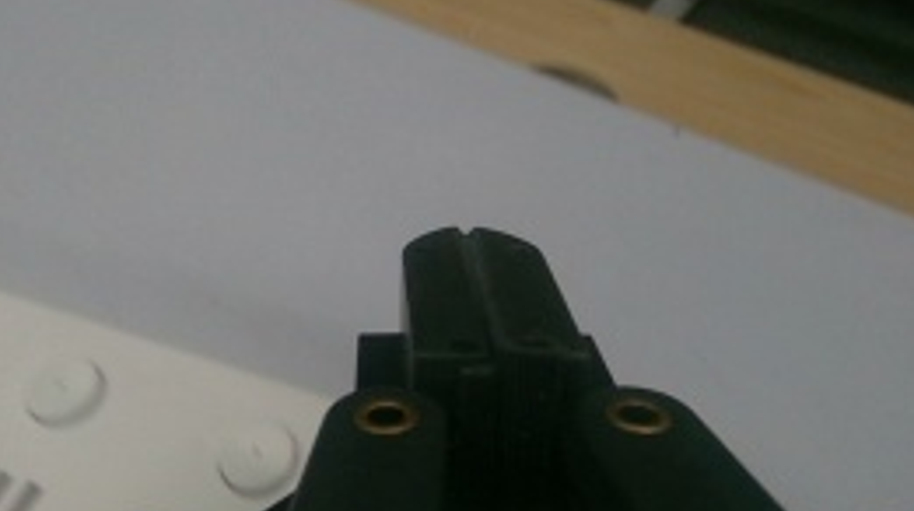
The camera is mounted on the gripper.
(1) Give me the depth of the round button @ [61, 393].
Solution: Its depth is about 0.136 meters.
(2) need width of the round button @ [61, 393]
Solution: It measures about 0.014 meters.
